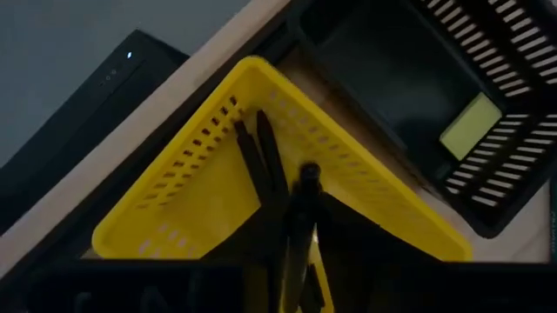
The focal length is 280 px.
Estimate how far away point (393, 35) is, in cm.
18.7
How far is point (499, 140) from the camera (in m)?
0.180
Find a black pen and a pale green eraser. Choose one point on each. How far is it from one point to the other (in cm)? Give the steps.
Black pen: at (303, 209), depth ≈ 9.6 cm
Pale green eraser: at (471, 126), depth ≈ 18.9 cm
Gap in the image plane ≈ 12.8 cm
Depth gap = 18.9 - 9.6 = 9.3 cm
Straight-line distance = √(gap in the image plane² + depth gap²) = √(12.8² + 9.3²) = 15.8 cm
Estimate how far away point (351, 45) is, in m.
0.184
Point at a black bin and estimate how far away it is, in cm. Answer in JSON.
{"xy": [409, 60], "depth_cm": 18.9}
